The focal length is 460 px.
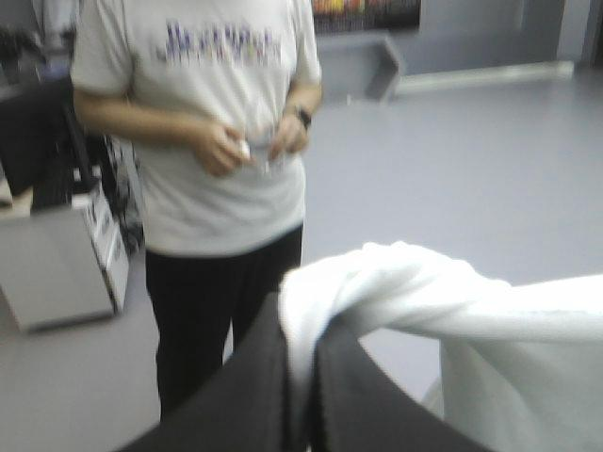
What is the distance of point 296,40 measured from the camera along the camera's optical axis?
2.734 feet

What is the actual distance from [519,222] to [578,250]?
0.951 feet

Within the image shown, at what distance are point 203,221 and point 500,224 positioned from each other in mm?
1834

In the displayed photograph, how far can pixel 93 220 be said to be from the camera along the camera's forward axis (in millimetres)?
1770

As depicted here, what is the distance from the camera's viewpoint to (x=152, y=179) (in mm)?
793

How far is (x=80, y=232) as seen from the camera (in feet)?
5.628

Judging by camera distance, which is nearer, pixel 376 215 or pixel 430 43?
pixel 376 215

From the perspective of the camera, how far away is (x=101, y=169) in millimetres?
2194

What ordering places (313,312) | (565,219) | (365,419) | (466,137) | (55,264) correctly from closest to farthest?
(365,419)
(313,312)
(55,264)
(565,219)
(466,137)

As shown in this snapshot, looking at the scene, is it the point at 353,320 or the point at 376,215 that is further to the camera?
the point at 376,215

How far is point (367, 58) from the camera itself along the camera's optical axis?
431.2 cm

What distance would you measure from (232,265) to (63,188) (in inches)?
47.64

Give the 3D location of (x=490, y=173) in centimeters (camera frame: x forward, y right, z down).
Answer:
(276.0, 113.4, -17.2)

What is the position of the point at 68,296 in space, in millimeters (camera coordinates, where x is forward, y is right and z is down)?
(1797, -876, 358)

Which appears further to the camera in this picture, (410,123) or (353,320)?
(410,123)

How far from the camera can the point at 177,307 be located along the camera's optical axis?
883 millimetres

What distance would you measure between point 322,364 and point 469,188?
8.845ft

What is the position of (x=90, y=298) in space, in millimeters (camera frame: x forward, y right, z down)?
(1819, -801, 370)

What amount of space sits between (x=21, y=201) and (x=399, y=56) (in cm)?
355.1

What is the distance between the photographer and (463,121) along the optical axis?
11.801ft

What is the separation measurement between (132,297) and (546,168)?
94.84 inches

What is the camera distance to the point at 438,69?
4.521m

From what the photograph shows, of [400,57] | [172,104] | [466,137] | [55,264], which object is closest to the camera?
[172,104]
